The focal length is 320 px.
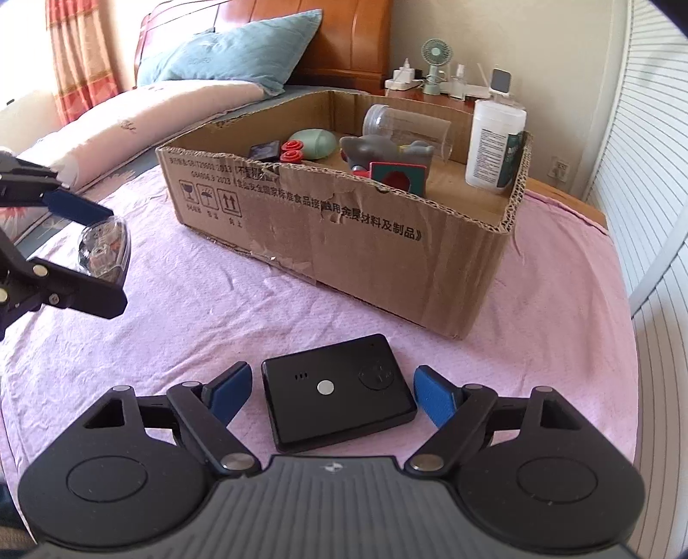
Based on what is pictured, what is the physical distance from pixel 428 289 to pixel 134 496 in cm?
14.5

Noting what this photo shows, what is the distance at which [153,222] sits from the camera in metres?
0.27

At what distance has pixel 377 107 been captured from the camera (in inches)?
11.94

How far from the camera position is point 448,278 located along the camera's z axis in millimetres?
142

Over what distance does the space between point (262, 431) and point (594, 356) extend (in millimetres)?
206

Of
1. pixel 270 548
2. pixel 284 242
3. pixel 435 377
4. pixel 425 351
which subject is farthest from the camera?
pixel 284 242

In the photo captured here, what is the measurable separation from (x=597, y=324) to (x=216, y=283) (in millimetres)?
276

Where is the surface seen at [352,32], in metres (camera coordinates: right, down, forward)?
(0.065, -0.923, 0.844)

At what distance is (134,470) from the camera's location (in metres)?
0.05

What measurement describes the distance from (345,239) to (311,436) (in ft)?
0.32

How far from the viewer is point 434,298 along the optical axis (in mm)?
155

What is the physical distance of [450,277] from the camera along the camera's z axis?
141mm

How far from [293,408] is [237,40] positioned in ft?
4.15

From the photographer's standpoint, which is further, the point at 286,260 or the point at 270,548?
the point at 286,260

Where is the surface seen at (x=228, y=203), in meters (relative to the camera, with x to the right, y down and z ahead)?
(-0.070, -0.061, 0.199)

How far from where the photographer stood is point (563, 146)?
2.908ft

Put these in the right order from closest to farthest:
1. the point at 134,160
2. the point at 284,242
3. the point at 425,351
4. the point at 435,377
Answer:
the point at 435,377 → the point at 425,351 → the point at 284,242 → the point at 134,160

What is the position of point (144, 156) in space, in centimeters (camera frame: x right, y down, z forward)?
(-45.4, -33.2, 61.9)

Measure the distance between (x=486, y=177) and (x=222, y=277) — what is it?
9.61 inches

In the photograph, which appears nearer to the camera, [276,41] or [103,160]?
[103,160]

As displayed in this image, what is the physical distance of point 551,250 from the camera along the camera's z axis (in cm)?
23.1

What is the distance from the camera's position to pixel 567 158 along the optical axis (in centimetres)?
90.4

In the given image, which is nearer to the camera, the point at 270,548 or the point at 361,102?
the point at 270,548
